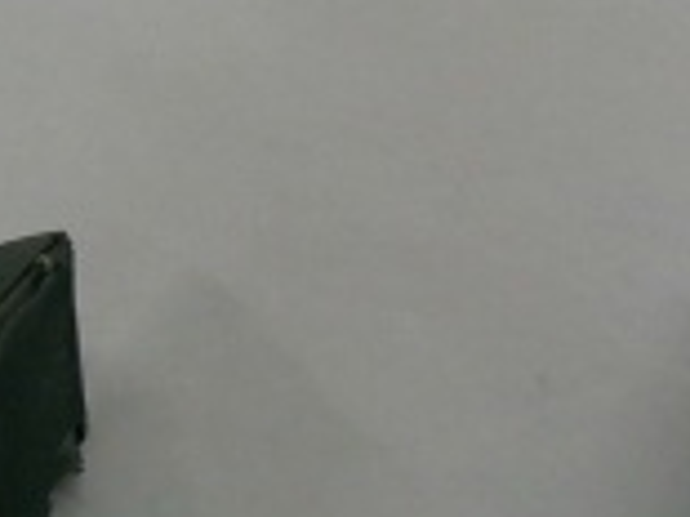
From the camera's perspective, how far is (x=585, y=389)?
4.37 inches

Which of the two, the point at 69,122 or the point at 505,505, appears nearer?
the point at 505,505

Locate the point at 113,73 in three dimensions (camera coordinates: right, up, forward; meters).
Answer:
(-0.032, 0.025, 0.132)

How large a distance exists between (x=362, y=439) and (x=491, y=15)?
64mm

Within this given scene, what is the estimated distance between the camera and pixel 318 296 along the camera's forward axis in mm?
117

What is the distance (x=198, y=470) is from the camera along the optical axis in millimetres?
107

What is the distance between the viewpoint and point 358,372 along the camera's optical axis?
4.42 inches

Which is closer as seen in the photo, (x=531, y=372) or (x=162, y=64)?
(x=531, y=372)

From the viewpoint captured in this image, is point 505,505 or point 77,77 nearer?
point 505,505

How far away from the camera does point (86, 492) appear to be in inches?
4.19

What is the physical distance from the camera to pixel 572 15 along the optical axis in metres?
0.136

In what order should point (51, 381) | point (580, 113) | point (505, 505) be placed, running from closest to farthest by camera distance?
point (51, 381)
point (505, 505)
point (580, 113)

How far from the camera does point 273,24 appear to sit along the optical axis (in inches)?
5.35

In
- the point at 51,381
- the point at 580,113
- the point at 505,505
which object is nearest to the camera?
the point at 51,381

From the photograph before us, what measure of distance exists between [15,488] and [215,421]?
0.122 feet

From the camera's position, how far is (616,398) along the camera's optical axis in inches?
4.35

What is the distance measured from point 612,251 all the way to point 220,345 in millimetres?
49

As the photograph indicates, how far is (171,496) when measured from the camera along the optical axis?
0.106 meters

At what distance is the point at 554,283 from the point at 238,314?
38mm

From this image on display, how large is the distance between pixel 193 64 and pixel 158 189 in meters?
0.020

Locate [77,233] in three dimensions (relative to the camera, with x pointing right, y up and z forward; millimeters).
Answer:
(-33, 3, 121)

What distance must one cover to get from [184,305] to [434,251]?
3.1 centimetres

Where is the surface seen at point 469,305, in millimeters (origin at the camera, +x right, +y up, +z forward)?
(15, -6, 116)
